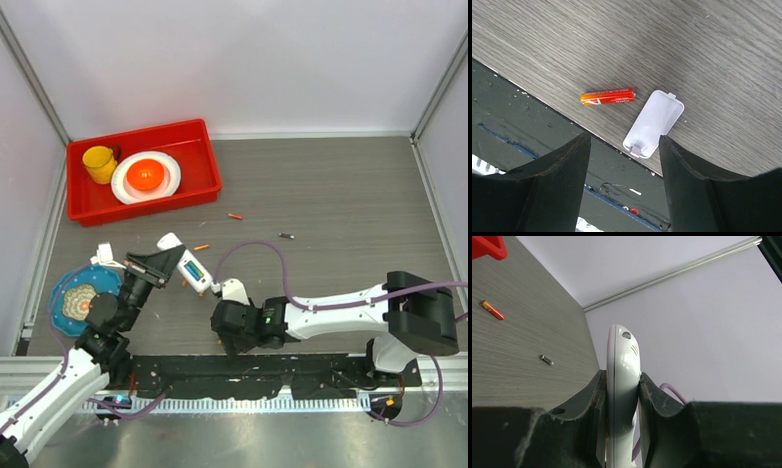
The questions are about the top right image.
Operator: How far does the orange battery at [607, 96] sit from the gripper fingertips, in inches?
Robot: 1.4 in.
